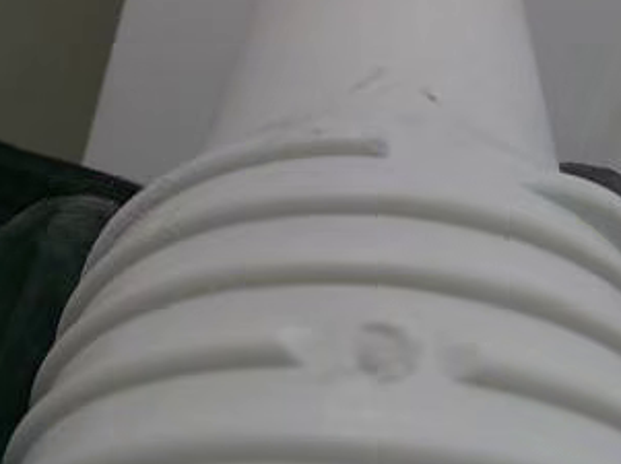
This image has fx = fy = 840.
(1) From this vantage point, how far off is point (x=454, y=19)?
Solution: Around 6.9 cm
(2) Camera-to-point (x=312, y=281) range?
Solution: Around 5.8 cm
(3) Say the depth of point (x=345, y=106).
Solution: Around 6.4 cm
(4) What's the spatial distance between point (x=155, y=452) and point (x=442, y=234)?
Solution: Around 2.4 cm
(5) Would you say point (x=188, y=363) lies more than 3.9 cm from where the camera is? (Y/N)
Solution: Y
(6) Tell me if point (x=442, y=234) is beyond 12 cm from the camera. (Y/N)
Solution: N
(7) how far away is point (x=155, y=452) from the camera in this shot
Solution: Around 5.6 cm
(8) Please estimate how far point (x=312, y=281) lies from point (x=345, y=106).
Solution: Around 1.5 cm
